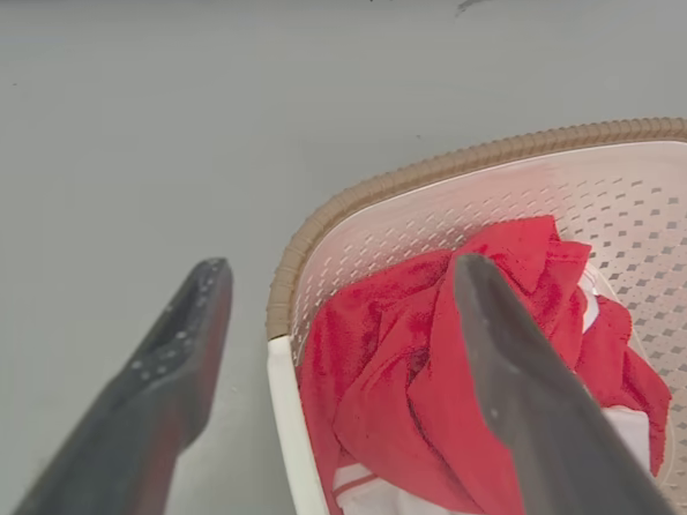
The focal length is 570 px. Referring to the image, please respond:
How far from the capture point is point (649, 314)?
396 mm

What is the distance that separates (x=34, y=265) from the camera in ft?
1.31

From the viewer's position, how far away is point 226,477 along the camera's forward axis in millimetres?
367

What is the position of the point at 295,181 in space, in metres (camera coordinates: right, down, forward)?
(-0.038, -0.060, 0.445)

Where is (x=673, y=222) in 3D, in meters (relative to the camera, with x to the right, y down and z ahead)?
(0.214, -0.023, 0.358)

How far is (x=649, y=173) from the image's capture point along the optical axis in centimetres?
33.2

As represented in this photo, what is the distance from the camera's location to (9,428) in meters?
0.36

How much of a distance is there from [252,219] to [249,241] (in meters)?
0.02

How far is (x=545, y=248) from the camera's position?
14.58 inches

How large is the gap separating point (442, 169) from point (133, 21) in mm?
337

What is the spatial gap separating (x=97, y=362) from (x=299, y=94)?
26.1cm

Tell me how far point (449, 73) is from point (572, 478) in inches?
19.13

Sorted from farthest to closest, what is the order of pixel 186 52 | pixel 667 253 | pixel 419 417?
1. pixel 186 52
2. pixel 667 253
3. pixel 419 417

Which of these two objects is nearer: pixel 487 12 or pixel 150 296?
pixel 150 296

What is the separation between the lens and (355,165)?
457 mm

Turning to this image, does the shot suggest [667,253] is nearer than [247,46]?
Yes

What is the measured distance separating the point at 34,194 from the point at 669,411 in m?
0.48

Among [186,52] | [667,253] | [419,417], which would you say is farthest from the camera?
[186,52]

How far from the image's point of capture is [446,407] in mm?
297

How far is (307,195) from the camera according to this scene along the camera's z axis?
441 millimetres

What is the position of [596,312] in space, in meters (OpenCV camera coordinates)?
(0.172, 0.037, 0.381)

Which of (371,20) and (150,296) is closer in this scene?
(150,296)

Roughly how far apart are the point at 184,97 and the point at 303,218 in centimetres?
14.3
